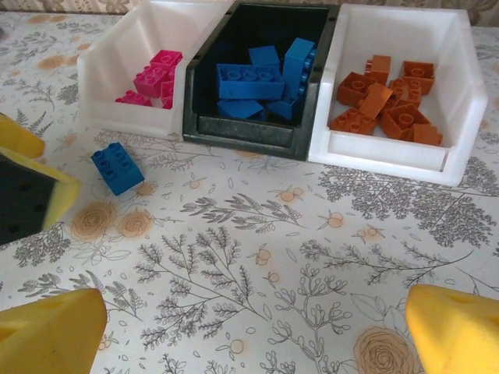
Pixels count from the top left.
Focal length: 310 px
**Question:** Give the distance from the end effector fingertips to the floral cloth at pixel (242, 261). Tell me briefly.
**Answer:** The gap is 15.2 centimetres.

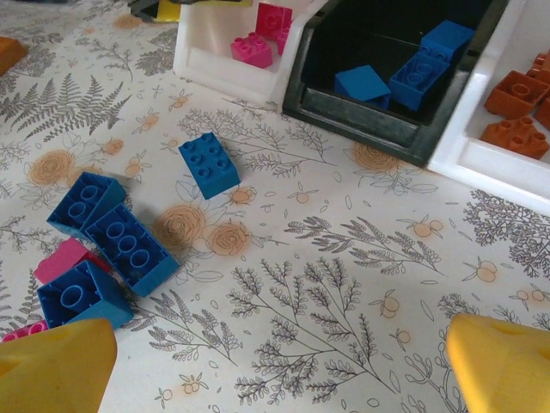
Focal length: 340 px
**Question:** Give the distance from the end effector fingertips to the blue block at pixel (212, 169). Tell me briefly.
**Answer:** The gap is 18.5 centimetres.

